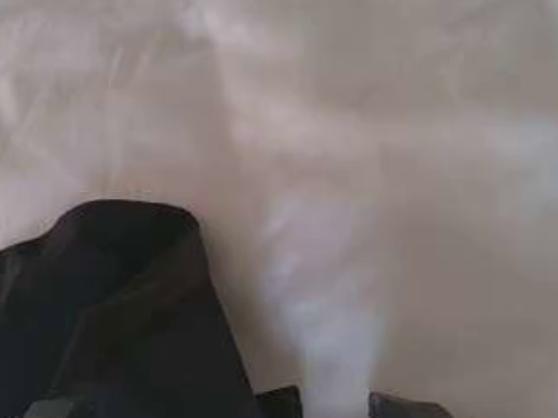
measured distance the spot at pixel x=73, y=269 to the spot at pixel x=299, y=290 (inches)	5
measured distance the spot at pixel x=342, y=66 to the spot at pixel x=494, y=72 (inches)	3
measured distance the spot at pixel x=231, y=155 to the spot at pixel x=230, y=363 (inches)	5
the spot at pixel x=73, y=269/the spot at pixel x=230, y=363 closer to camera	spot at pixel x=230, y=363
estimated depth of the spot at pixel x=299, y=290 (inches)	10
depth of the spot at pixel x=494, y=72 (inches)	10
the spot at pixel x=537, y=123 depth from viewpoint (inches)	9
